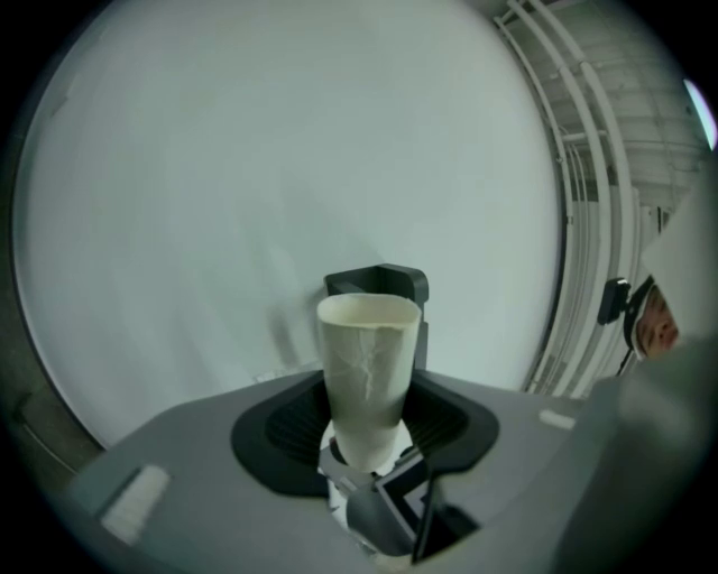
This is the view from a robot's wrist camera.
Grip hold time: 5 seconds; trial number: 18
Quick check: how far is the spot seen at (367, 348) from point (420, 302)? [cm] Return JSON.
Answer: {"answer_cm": 13.8}
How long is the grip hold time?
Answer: The grip hold time is 5 seconds.
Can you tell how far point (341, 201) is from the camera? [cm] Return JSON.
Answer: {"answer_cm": 21.7}
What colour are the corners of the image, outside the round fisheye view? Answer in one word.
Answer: Black
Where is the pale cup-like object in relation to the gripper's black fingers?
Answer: It is between the gripper's two black fingers.
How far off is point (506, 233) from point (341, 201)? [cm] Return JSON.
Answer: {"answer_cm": 45.0}
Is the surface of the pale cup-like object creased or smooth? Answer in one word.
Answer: Creased
